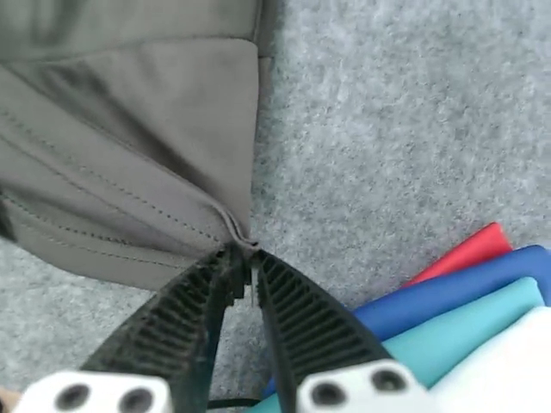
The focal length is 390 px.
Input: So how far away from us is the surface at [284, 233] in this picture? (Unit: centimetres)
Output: around 18.0 centimetres
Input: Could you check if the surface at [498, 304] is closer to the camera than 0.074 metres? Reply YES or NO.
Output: NO
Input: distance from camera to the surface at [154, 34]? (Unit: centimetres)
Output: around 14.6 centimetres
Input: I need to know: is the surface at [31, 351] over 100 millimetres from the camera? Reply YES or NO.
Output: YES
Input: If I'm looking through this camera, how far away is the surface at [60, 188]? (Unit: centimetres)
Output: around 14.4 centimetres
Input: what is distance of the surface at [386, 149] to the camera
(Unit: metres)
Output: around 0.179 metres
